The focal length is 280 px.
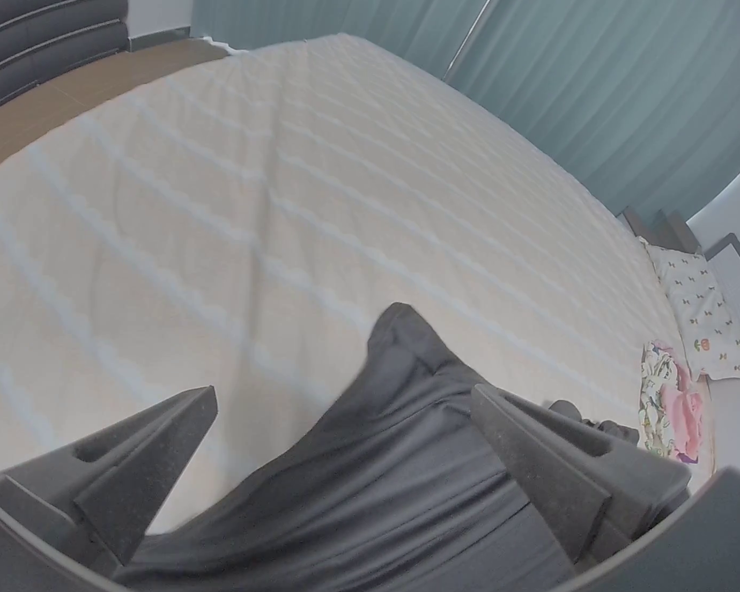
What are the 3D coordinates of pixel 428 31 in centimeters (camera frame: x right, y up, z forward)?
(30.5, 118.5, 92.6)

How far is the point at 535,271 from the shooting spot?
0.441 metres

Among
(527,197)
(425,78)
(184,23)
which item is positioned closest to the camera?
(527,197)

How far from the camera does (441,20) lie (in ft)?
2.855

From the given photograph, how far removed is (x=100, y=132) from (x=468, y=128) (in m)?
0.812

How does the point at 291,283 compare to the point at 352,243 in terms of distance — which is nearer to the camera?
the point at 291,283

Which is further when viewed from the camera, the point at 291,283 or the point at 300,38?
the point at 300,38

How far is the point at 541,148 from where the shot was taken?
3.953 ft

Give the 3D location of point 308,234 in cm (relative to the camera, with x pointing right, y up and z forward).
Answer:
(-6.4, 6.4, 28.0)

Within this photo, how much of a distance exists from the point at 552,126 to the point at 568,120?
0.289 feet

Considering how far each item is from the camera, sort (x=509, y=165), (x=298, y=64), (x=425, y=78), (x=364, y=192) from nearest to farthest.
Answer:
(x=364, y=192) → (x=298, y=64) → (x=509, y=165) → (x=425, y=78)

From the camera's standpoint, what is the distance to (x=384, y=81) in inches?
24.28

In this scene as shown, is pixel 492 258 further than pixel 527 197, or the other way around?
pixel 527 197

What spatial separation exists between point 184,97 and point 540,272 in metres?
0.638

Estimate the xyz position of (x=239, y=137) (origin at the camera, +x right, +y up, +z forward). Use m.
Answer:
(-0.166, 0.202, 0.298)

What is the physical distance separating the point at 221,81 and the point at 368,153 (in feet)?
0.929

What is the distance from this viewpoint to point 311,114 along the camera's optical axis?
39.1 cm

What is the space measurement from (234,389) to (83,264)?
17.1cm

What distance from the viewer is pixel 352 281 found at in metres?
0.277

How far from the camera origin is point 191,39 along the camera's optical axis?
1.163 m

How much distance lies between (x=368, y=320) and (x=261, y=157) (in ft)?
0.769

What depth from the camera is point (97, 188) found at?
0.188 metres

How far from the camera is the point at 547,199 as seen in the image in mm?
657
